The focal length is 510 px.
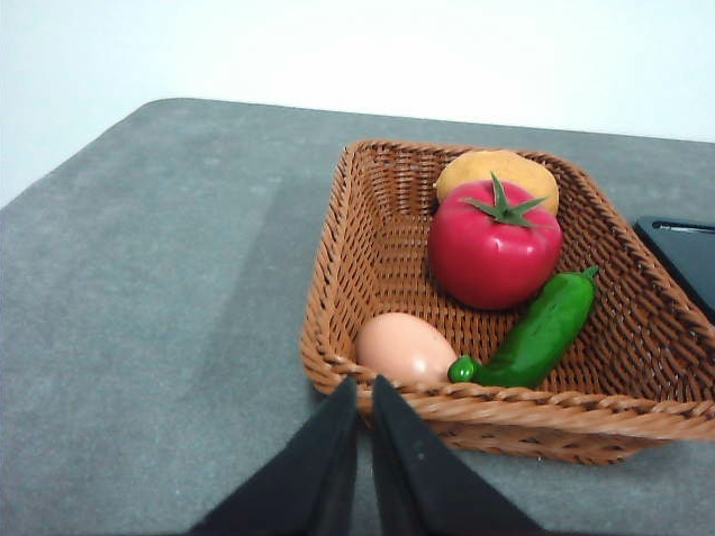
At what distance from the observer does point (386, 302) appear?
33.3 centimetres

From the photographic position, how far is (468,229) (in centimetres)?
29.3

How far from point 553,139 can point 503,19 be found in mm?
166

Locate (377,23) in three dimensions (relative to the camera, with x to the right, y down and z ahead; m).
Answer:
(0.025, -0.313, 0.655)

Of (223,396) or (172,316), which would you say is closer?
(223,396)

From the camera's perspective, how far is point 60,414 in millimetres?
252

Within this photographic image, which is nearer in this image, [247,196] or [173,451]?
[173,451]

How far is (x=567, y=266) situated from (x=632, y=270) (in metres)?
0.064

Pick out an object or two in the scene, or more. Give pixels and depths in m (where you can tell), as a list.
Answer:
- yellow fruit [492, 169]
- egg [405, 347]: 0.243 m
- red tomato [495, 248]: 0.284 m
- basket [369, 246]: 0.360 m
- table [153, 292]: 0.339 m
- green pepper [542, 328]: 0.273 m

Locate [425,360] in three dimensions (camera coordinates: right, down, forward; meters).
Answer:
(0.032, 0.043, 0.239)

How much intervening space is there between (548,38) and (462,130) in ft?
0.515

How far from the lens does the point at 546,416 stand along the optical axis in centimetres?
20.0

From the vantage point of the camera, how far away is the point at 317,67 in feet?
2.251

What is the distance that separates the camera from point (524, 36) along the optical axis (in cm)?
66.0

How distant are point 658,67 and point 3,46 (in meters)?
0.857

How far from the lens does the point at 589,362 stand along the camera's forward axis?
298 mm

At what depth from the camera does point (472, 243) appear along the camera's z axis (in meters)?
0.290

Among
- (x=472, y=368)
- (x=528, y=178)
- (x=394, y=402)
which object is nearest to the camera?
(x=394, y=402)
